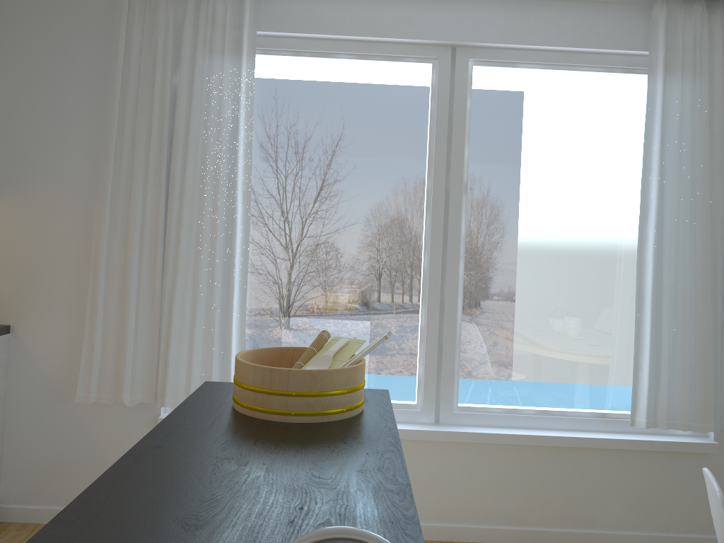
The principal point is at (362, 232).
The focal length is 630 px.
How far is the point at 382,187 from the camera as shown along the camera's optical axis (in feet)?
10.5

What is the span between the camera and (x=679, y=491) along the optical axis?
10.1ft

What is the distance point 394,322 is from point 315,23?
155 centimetres

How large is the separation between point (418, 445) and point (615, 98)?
202 centimetres

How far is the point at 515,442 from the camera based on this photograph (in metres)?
3.03

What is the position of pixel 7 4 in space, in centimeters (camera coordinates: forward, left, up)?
(311, 176, 113)

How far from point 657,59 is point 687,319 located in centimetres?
128

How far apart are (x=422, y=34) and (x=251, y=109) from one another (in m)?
0.93

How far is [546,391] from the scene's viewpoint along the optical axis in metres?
3.18

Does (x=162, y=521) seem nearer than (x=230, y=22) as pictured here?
Yes

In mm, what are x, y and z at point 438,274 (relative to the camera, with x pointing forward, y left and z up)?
(3159, -384, -215)

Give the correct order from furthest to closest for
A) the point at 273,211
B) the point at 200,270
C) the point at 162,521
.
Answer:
the point at 273,211 > the point at 200,270 > the point at 162,521

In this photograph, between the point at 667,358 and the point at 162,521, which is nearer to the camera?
the point at 162,521

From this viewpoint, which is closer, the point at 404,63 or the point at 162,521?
the point at 162,521

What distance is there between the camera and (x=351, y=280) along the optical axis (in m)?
3.19

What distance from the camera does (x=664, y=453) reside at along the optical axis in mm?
3090

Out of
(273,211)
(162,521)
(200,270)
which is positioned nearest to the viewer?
(162,521)

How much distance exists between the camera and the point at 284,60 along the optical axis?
3210mm

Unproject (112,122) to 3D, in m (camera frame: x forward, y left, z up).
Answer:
(3.02, 1.20, 0.53)

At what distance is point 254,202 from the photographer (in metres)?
3.19

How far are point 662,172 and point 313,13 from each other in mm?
1906

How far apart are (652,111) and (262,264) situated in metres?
2.09

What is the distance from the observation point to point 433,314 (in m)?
3.15
